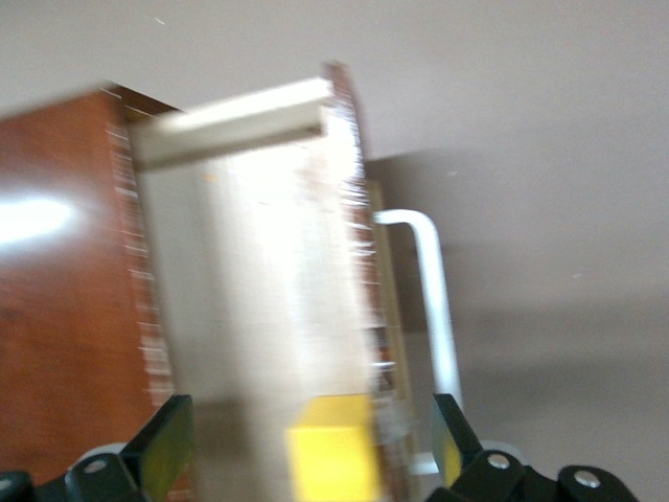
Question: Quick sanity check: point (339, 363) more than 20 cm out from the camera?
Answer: Yes

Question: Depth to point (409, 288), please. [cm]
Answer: 39.6

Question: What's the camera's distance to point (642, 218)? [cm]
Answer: 34.1

